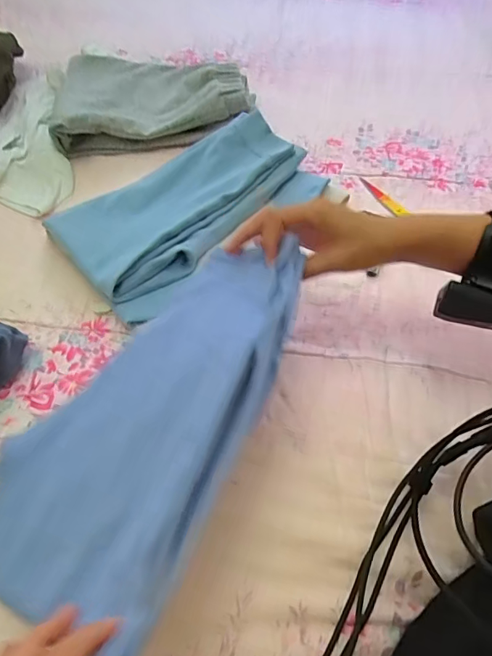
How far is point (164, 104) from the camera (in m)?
0.660
